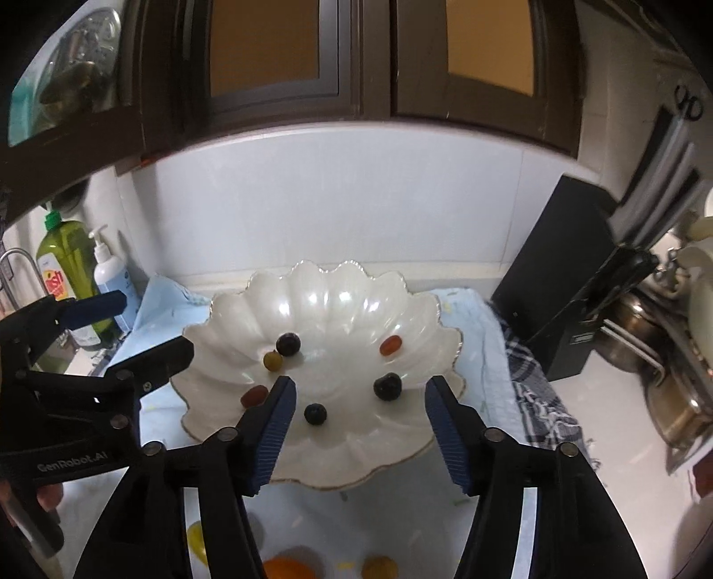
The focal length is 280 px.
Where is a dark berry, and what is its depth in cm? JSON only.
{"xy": [387, 386], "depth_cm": 25.3}
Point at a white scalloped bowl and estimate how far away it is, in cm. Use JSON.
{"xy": [342, 312], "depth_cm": 34.8}
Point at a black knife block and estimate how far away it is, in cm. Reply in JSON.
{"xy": [543, 296], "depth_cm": 26.5}
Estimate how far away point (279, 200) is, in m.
0.32
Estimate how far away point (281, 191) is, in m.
0.31
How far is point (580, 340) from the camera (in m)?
0.24
